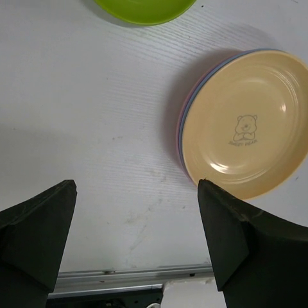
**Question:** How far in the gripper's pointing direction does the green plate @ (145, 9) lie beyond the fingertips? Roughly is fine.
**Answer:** approx. 8 in

